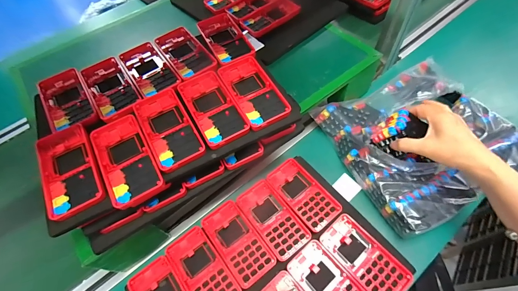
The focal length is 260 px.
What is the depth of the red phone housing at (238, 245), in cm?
40.0
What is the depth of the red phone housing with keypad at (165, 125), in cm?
36.5
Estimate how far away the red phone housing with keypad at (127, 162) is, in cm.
34.3
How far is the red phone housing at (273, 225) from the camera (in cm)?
41.6
